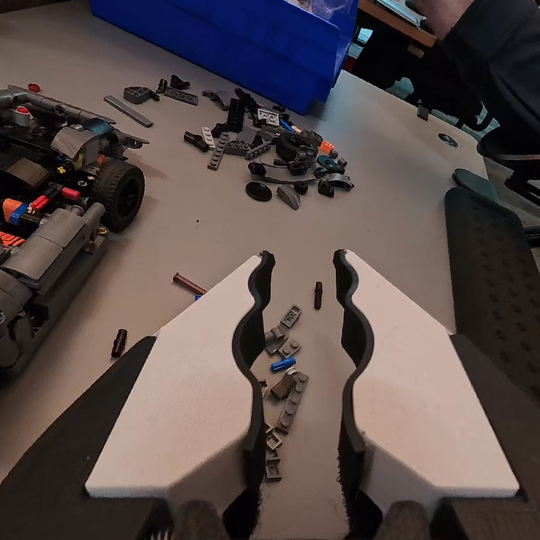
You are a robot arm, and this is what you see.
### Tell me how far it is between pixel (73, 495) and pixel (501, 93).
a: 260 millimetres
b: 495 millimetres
b: 495 millimetres

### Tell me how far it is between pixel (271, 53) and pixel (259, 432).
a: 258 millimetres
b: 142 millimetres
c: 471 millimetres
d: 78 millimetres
c: 471 millimetres

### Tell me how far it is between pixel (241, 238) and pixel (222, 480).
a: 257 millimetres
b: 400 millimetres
a: 257 millimetres

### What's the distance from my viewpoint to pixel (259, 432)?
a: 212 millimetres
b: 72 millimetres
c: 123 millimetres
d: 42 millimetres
b: 72 millimetres

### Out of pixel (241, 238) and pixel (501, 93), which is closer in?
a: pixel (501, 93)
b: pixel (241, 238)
b: pixel (241, 238)

